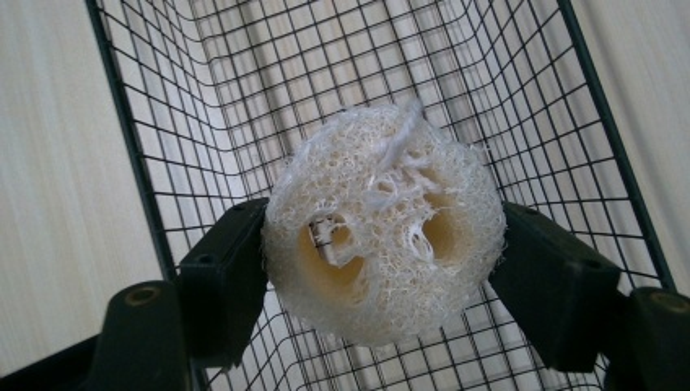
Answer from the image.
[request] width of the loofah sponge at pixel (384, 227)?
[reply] It measures about 48mm.
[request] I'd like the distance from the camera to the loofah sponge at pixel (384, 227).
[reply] Somewhere near 73mm.
